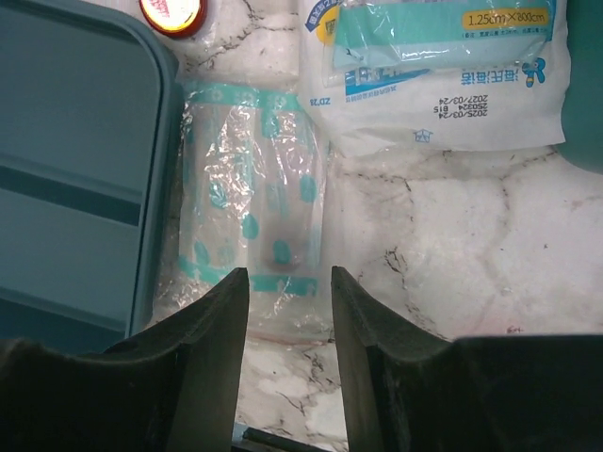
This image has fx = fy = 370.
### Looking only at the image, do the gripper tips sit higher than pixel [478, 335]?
yes

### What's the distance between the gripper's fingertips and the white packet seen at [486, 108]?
around 9.7 centimeters

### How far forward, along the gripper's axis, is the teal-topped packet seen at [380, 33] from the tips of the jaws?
around 5.3 centimeters

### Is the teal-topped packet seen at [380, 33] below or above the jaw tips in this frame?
above

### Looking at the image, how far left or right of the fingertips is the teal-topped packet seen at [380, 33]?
3.3 centimeters to the right

